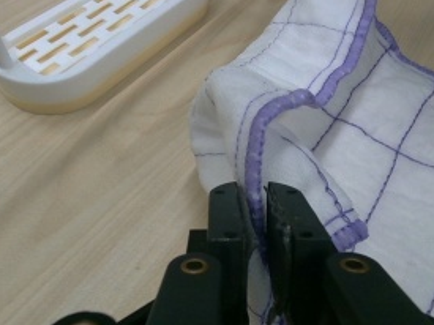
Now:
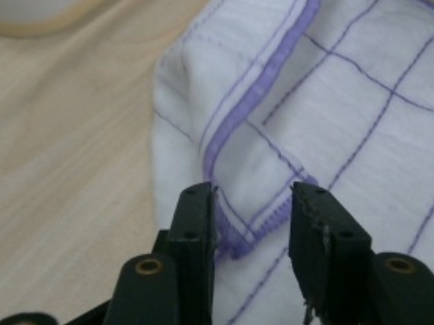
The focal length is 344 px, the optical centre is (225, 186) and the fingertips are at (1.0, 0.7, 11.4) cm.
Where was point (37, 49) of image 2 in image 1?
[65, 124]
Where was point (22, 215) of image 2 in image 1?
[52, 282]
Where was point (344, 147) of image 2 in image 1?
[360, 208]
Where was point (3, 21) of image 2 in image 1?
[37, 100]
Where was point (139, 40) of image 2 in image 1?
[157, 112]
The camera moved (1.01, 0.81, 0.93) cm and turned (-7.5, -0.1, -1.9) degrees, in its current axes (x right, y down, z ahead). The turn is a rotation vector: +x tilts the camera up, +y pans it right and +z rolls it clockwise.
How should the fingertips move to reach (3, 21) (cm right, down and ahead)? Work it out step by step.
In image 1: (37, 100)
Lens distortion: small
With the camera's turn undone = (37, 100) rotated by (7.5, 0.1, 1.9) degrees = (33, 44)
Shift in x = 33 - 3 = 30 px
Pixels from centre = 33 - 225 = -192 px
Depth = (focal length * move right - pixels from centre * move ahead) / shift = (344 * 1.01 - (-192) * 0.93) / 30 = (347.44 - (-178.56)) / 30 = 526 / 30 = 17.5 cm
Right of the camera: about -11.4 cm
Down from the camera: about -8.5 cm
Offset = (right, down, depth) - fingertips = (-11.4, -8.5, 17.5) - (1.0, 0.7, 11.4) = (-12.4, -9.2, 6.1) cm
Between the fingers? no
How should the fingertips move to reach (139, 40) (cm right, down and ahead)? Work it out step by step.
In image 1: (157, 112)
Lens distortion: small
With the camera's turn undone = (157, 112) rotated by (7.5, 0.1, 1.9) degrees = (158, 61)
Shift in y = 61 - 40 = 21 px
Pixels from centre = 61 - 186 = -125 px
Depth = (focal length * move down - pixels from centre * move ahead) / shift = (344 * 0.81 - (-125) * 0.93) / 21 = (278.64 - (-116.25)) / 21 = 394.89 / 21 = 18.8 cm
Right of the camera = (x - centre x) * depth / focal length = (139 - 225) * 18.8 / 344 = -4.7 cm
Down from the camera = (y - centre y) * depth / focal length = (40 - 186) * 18.8 / 344 = -8.0 cm
Offset = (right, down, depth) - fingertips = (-4.7, -8.0, 18.8) - (1.0, 0.7, 11.4) = (-5.7, -8.7, 7.4) cm
Between the fingers? no
